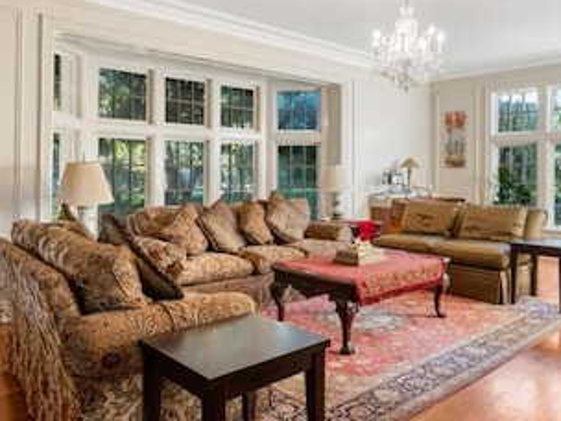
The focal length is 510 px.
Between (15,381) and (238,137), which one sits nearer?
(15,381)

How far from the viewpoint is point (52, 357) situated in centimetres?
232

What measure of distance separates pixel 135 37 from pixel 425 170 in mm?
5408

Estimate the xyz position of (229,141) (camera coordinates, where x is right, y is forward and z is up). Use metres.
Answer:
(-0.71, 7.12, 1.00)

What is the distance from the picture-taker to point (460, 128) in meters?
8.32

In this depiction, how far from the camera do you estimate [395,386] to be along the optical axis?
3031 mm

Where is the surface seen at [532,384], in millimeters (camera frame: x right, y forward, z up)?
(1532, 3111, -1048)

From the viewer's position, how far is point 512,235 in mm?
5083

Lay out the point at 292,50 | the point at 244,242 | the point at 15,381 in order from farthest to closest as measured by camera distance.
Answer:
the point at 292,50, the point at 244,242, the point at 15,381

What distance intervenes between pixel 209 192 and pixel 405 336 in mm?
3821

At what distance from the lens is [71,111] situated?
5616 millimetres

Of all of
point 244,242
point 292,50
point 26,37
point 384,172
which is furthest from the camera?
point 384,172

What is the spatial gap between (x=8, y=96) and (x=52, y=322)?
9.48ft

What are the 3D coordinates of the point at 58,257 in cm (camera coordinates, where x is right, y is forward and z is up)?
(-104, 242, -21)

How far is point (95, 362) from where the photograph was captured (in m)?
2.05

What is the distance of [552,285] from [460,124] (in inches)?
138

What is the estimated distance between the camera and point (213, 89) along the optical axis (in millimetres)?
6829

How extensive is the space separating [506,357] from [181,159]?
4.60 metres

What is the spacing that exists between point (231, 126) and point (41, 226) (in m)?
4.42

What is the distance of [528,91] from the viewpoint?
7.71 meters

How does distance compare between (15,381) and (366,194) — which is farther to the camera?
(366,194)

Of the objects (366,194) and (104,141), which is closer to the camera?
(104,141)

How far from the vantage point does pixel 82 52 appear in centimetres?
563
